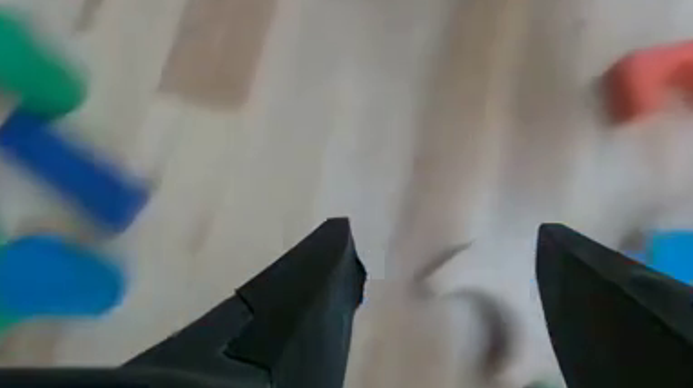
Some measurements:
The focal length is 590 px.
For the blue bar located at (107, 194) to end up horizontally centred in the image, which way sideways does it need to move?
Right.
The gripper's maximum opening is 4.6 cm. Is the blue bar narrow enough to go between the fingers? True or false?
True.
